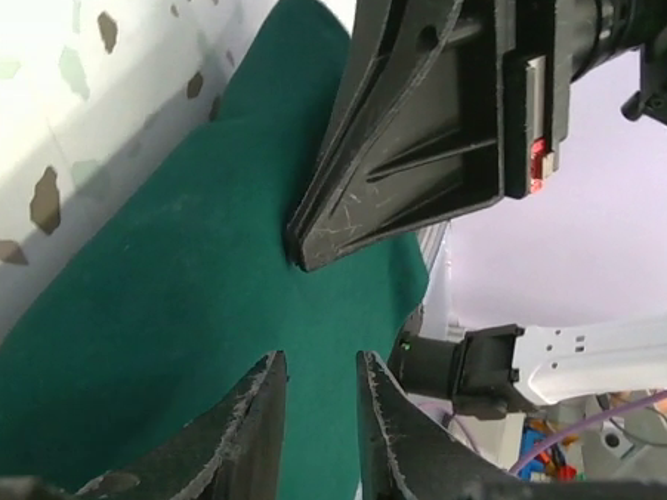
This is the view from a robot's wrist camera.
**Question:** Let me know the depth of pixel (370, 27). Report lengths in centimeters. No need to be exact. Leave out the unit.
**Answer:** 19

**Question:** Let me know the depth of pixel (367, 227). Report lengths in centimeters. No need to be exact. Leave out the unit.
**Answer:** 20

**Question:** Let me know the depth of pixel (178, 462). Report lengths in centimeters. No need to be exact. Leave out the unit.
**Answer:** 8

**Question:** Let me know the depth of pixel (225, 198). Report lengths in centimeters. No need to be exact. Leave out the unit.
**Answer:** 18

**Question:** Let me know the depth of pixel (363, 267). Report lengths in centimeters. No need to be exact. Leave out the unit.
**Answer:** 27

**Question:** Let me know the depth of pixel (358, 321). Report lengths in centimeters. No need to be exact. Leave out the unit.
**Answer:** 27

